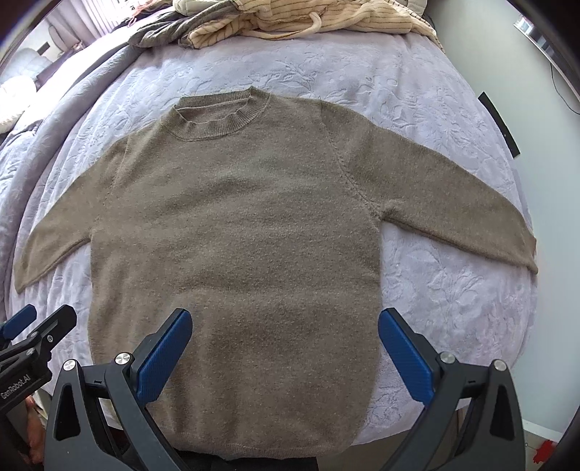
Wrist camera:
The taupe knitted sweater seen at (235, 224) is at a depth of 0.259 m.
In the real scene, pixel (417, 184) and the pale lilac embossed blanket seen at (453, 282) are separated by 0.140 m, point to point.
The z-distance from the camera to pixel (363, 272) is 0.240 m.
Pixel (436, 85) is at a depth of 0.272 m.
